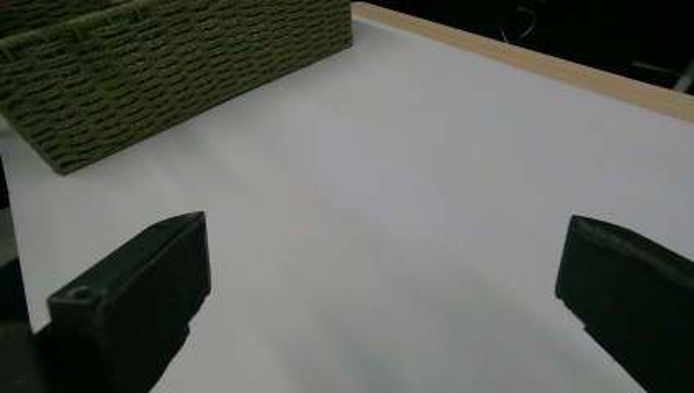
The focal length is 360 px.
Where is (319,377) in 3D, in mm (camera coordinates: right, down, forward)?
(-14, 97, 190)

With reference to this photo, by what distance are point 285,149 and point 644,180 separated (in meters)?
0.294

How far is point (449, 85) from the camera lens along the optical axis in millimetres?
395

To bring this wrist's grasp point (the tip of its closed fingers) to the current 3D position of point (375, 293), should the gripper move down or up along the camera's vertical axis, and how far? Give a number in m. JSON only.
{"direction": "down", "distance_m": 0.054}

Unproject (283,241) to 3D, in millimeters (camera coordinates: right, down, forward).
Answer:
(-45, 33, 259)

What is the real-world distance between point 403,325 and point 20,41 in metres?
0.351

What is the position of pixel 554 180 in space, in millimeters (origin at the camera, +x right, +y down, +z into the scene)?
(163, -12, 278)

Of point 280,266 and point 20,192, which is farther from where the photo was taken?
point 20,192

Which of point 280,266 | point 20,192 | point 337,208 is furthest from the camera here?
point 20,192

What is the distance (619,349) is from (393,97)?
13.53 inches

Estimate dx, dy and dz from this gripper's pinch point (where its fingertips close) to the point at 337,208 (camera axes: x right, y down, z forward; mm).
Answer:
(-15, 3, 161)

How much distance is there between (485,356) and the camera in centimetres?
19.0

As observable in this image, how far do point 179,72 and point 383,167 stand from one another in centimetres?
23.6

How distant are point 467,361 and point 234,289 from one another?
148 mm

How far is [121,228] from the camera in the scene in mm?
283

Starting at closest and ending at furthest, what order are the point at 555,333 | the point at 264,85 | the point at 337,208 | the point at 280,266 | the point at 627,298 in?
the point at 627,298 → the point at 555,333 → the point at 280,266 → the point at 337,208 → the point at 264,85

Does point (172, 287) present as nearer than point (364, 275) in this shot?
Yes

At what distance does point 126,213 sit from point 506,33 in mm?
1632

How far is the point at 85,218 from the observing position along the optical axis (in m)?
0.294

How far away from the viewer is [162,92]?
1.185 feet

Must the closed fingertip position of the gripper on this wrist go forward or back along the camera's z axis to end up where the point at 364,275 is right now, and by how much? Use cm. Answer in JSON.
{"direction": "forward", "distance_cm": 11.9}

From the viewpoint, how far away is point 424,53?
1.515 feet

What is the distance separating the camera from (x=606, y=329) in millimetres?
75

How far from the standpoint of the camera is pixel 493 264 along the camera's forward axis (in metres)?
0.230

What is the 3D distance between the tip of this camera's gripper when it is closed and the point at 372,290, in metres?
0.124

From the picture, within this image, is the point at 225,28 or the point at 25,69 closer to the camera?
the point at 25,69

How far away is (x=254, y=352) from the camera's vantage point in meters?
0.202
